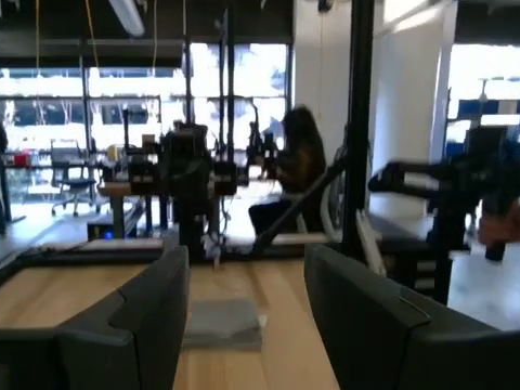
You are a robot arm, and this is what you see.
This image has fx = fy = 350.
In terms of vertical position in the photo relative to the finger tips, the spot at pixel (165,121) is further up.
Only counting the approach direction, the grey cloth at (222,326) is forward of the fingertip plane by 30.0cm.
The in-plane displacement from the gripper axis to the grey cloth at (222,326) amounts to 0.3cm to the right and 27.7cm down.
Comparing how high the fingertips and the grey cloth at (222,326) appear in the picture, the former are higher.
